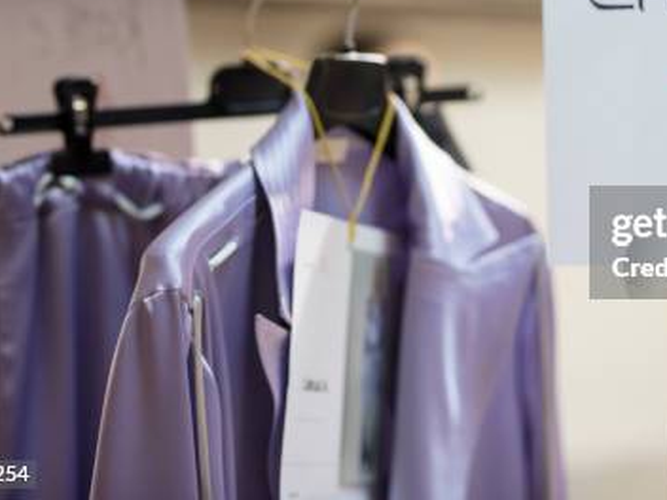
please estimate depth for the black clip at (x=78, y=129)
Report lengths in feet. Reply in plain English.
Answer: The distance between the camera and the black clip at (x=78, y=129) comes out to 4.3 feet.
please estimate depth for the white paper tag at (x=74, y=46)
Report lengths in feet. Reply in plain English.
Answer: The distance between the camera and the white paper tag at (x=74, y=46) comes out to 4.7 feet.
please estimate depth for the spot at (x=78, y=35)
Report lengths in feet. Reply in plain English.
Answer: The distance between the camera and the spot at (x=78, y=35) comes out to 4.7 feet.
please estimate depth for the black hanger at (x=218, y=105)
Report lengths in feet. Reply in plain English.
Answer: The distance between the camera and the black hanger at (x=218, y=105) comes out to 4.4 feet.
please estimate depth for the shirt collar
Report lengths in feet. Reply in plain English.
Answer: The distance between the camera and the shirt collar comes out to 4.3 feet.
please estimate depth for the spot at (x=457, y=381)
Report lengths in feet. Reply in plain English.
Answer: The distance between the camera and the spot at (x=457, y=381) comes out to 4.2 feet.
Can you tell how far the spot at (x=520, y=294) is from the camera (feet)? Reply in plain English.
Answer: The depth of the spot at (x=520, y=294) is 4.4 feet.
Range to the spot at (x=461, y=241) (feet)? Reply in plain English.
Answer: In camera coordinates, the spot at (x=461, y=241) has a depth of 4.3 feet.
